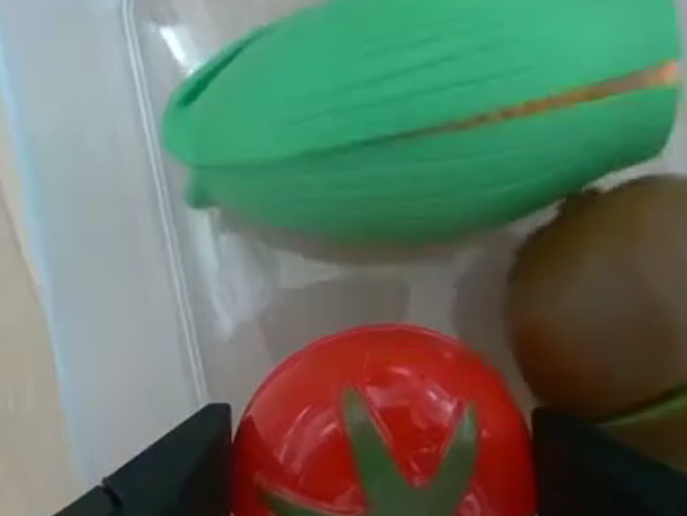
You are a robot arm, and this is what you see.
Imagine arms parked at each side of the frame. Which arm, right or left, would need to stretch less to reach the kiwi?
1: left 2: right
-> 2: right
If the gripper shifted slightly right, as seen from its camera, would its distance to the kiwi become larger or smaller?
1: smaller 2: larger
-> 1: smaller
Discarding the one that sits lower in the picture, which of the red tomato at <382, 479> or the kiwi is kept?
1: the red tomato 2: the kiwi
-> 2: the kiwi
